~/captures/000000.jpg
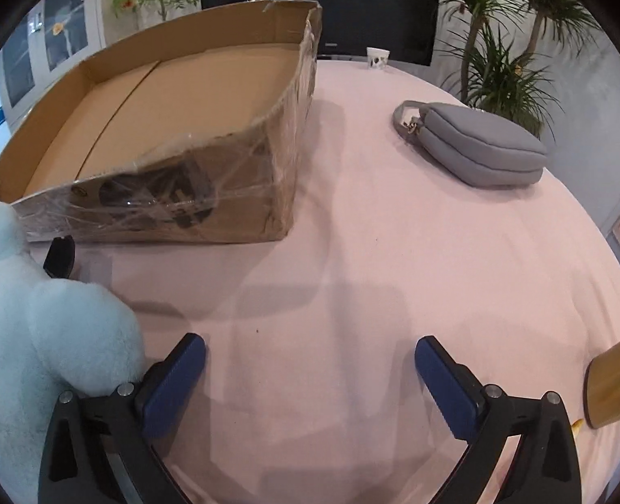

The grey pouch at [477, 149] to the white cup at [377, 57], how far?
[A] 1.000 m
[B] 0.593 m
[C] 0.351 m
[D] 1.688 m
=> B
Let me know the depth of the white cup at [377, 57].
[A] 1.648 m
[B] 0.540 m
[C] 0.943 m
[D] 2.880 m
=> B
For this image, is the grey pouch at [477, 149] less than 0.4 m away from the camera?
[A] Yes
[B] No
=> A
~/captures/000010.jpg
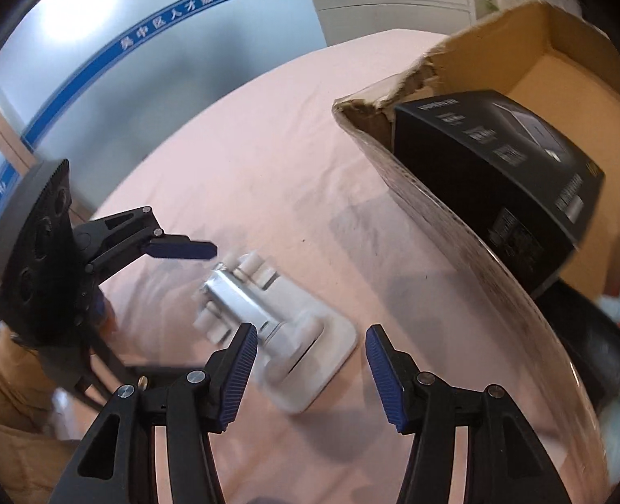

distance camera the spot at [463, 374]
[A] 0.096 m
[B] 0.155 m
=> A
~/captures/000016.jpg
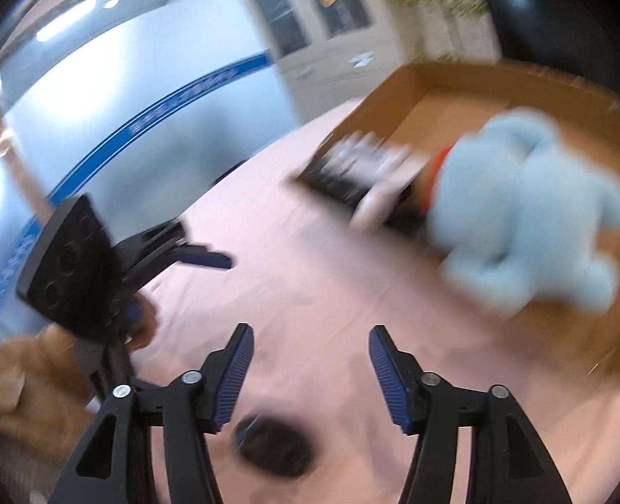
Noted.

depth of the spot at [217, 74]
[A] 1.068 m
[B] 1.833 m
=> A
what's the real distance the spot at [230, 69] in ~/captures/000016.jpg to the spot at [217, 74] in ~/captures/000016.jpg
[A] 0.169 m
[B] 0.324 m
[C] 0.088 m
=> C
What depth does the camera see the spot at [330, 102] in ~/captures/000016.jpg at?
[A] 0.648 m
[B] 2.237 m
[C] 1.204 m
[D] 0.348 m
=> C
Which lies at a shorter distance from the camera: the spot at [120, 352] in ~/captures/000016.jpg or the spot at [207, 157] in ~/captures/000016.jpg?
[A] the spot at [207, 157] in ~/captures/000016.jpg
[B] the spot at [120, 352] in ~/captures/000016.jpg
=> B
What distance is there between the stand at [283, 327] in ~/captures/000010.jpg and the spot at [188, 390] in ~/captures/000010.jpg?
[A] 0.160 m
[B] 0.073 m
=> B
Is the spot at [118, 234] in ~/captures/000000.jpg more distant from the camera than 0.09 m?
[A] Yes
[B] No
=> A
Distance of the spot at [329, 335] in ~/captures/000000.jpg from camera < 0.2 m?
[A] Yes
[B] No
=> A
